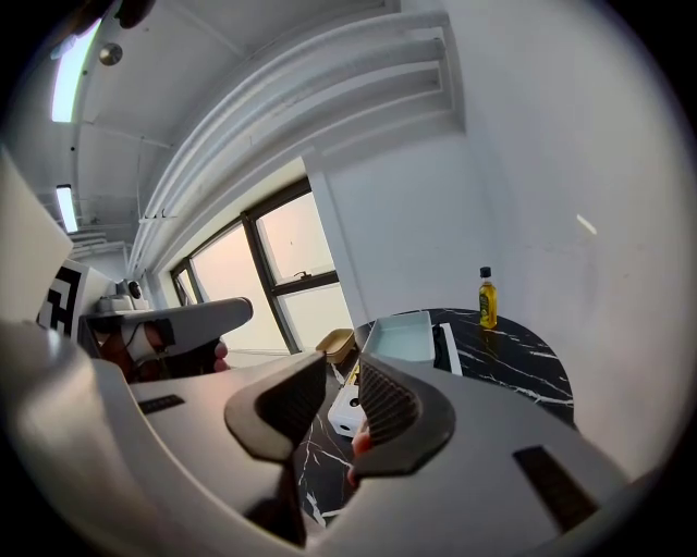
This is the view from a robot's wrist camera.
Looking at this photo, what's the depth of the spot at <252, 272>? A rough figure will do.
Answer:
174 centimetres
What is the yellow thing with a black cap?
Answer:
It is a bottle of yellow liquid that looks like cooking oil.
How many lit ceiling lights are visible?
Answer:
Two.
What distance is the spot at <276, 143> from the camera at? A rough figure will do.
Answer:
98 centimetres
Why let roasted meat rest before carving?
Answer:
Resting helps the meat keep more of its juices when it is cut.
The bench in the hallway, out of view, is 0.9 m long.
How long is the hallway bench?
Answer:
0.9 m.
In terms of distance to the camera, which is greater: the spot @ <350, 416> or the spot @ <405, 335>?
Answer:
the spot @ <405, 335>
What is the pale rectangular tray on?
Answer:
A black marble-patterned tabletop.
